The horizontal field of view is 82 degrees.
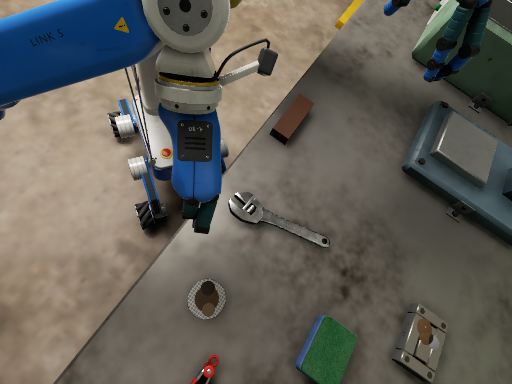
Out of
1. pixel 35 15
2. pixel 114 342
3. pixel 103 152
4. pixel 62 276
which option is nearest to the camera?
pixel 35 15

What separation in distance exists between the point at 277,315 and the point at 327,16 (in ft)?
7.639

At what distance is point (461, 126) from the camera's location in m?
0.682

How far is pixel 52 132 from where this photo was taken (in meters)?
1.417

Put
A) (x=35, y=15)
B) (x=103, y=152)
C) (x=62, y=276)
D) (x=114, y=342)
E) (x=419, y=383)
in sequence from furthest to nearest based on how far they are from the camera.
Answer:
(x=103, y=152)
(x=62, y=276)
(x=419, y=383)
(x=114, y=342)
(x=35, y=15)

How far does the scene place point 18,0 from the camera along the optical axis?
1.639 meters

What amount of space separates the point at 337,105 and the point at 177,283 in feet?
1.741

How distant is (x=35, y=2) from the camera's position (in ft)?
5.446

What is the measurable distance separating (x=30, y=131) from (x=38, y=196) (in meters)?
0.338

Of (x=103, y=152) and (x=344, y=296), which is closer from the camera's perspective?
(x=344, y=296)

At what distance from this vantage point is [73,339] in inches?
45.04

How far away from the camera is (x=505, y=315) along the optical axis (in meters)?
0.602

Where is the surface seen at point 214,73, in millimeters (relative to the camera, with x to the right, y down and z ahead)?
(-42, -121, 300)

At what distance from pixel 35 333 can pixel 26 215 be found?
48.1 centimetres

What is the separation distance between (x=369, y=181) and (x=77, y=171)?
130.8cm

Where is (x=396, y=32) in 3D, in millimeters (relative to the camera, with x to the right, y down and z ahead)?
(411, -466, 862)

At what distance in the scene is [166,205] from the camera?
141.4 cm

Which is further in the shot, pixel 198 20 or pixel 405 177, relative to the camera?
pixel 405 177

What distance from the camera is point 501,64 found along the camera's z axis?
2.369 ft

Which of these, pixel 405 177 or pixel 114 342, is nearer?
pixel 114 342

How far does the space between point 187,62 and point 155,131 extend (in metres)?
0.982

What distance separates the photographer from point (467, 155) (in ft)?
2.138

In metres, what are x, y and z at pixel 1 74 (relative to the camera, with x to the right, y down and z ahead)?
(-0.218, -0.101, 0.253)
